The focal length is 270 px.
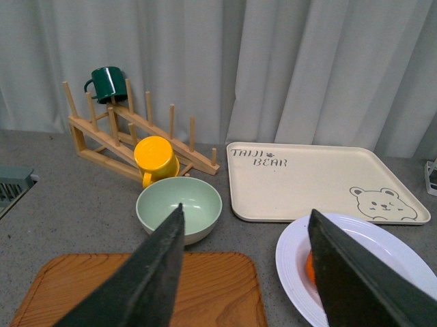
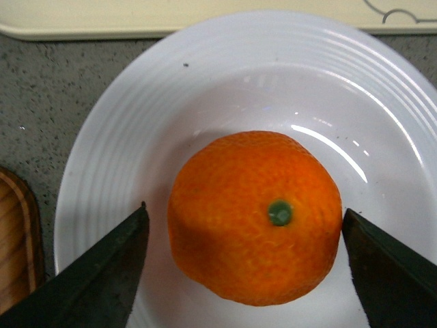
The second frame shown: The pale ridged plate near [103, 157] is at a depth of 4.7in.
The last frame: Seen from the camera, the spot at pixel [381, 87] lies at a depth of 6.0in.
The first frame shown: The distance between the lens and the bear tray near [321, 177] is 24.8in.
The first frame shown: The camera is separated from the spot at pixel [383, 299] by 2.4in.
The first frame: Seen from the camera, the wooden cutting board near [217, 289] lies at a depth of 14.5in.
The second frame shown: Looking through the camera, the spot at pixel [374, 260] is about 3.2in away.
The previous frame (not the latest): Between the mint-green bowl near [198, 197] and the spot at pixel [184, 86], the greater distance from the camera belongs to the spot at pixel [184, 86].
